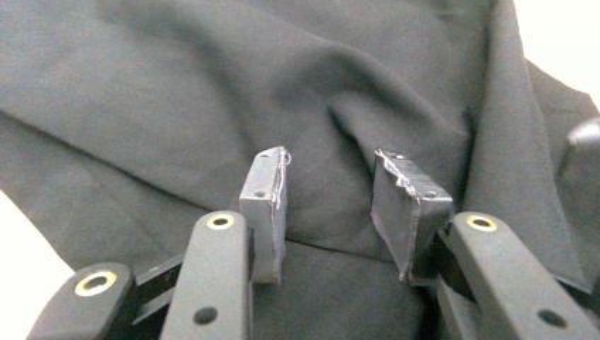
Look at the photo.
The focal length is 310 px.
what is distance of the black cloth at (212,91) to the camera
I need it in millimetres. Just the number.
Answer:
143
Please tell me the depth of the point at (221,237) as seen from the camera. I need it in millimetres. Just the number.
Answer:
65
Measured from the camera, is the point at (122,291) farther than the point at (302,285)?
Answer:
No.
